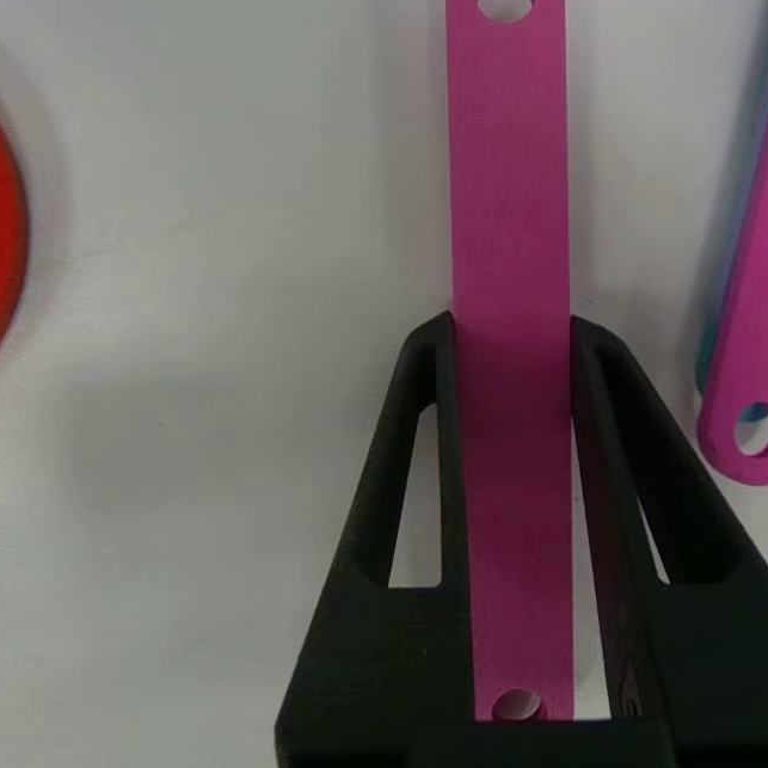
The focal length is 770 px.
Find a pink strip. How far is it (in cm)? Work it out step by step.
Location: (508, 190)
Edges: (456, 335), (569, 333)
Size in pixels = √((569 - 456)² + (335 - 333)²) = 113 px
Real size ≈ 1.6 cm
Distance from the camera = focal length × real size / size in pixels = 770 × 1.6 / 113 = 10.9 cm
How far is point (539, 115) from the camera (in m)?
0.109
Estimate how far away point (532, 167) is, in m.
0.110
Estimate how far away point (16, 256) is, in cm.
10.8
